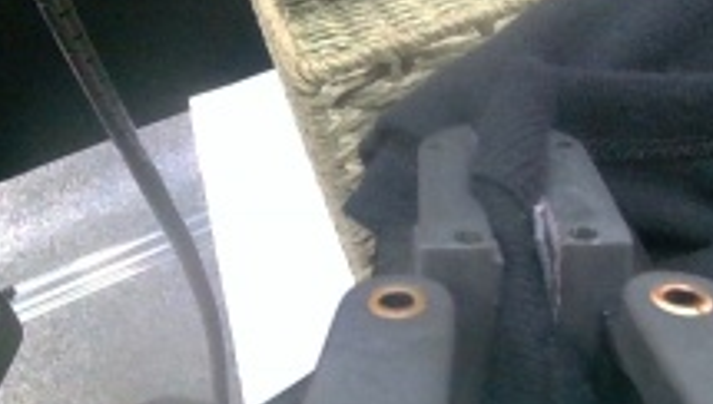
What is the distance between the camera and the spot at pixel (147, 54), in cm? About 129.8 centimeters from the camera.
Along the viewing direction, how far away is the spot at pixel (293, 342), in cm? Roughly 28.4 centimeters.
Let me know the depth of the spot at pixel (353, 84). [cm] Its depth is about 20.3 centimeters.
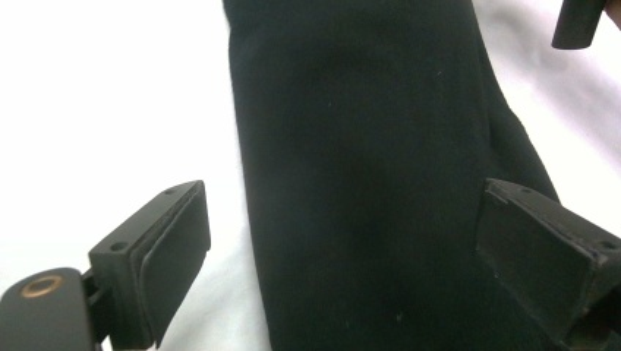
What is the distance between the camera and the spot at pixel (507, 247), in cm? About 7.9 centimeters from the camera.
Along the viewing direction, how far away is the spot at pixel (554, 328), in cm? Roughly 6.6 centimeters.
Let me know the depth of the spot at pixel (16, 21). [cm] Its depth is about 16.1 centimeters.
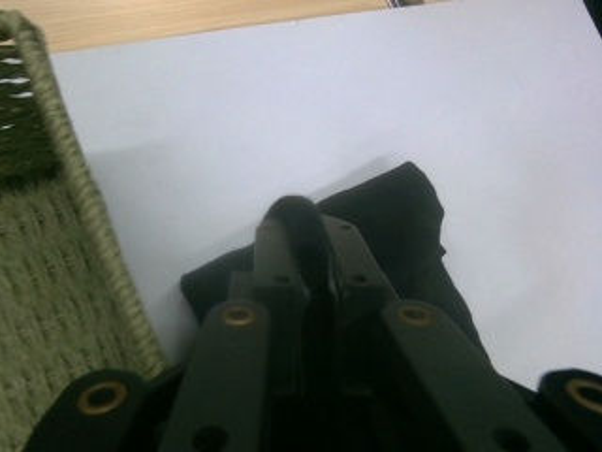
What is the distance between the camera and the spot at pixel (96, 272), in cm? About 21.1 centimeters from the camera.
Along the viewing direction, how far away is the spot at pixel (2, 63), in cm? Roughly 13.0 centimeters.
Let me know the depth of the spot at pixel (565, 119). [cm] Its depth is about 44.0 centimeters.
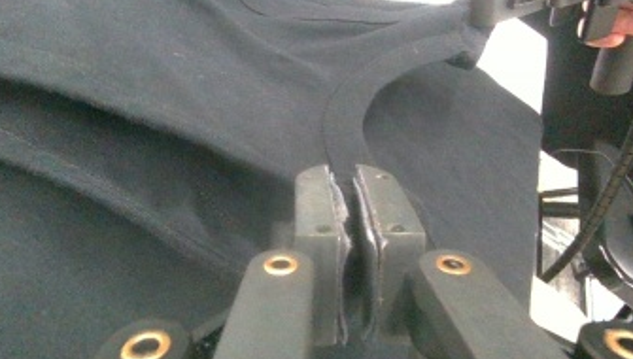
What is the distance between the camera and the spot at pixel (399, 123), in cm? About 25.7 centimeters from the camera.
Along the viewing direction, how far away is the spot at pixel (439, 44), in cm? Roughly 23.3 centimeters.
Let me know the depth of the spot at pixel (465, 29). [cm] Its depth is about 23.6 centimeters.
